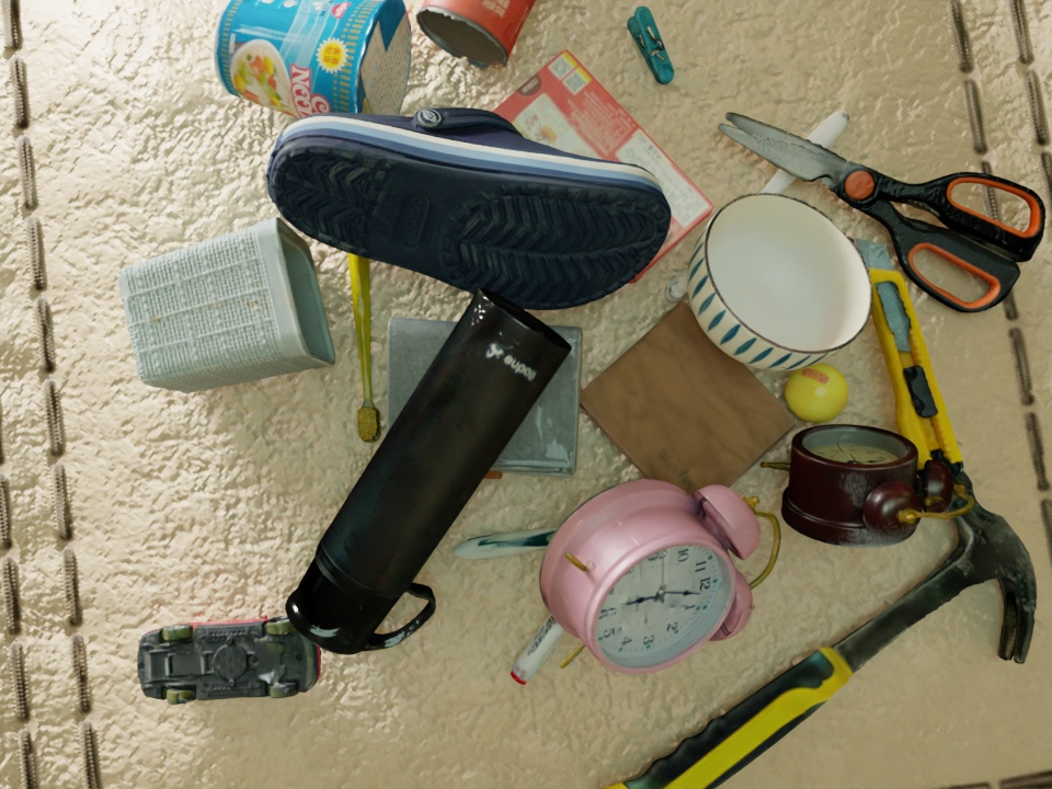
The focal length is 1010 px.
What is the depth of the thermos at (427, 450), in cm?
63.8
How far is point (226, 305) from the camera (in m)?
0.61
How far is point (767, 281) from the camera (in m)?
0.62
